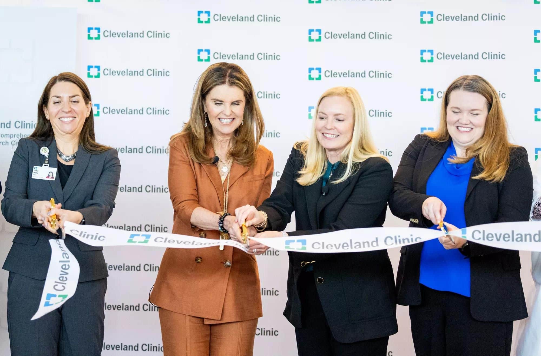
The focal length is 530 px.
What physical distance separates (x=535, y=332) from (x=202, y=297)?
1.67 m

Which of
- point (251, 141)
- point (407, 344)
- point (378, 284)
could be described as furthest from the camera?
point (407, 344)

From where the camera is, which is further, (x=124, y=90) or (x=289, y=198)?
(x=124, y=90)

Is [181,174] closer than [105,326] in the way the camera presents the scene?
Yes

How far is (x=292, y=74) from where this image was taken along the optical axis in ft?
15.8

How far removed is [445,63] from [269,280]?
2.50 m

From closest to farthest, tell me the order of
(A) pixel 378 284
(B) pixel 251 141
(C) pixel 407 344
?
(A) pixel 378 284 < (B) pixel 251 141 < (C) pixel 407 344

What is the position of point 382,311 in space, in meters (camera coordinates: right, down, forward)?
(0.51, 0.61, 2.45)

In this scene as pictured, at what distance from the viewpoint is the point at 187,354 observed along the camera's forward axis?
8.64 ft

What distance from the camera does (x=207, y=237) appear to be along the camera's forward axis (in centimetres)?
278

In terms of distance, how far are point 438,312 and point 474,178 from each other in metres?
0.66

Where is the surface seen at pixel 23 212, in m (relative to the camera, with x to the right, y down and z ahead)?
(-1.26, 0.18, 2.73)

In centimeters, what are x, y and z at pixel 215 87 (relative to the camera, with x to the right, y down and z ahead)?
(-29, -48, 286)

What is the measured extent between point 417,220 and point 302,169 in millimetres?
622

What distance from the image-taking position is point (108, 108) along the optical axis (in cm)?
488

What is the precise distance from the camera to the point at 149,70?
192 inches

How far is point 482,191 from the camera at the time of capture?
8.30 ft

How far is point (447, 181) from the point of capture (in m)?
2.64

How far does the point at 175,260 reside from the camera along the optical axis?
281 centimetres

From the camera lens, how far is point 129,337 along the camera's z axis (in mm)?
4824

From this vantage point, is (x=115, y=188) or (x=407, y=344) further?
(x=407, y=344)

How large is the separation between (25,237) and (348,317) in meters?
1.78

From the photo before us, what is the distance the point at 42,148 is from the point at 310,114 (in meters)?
2.49
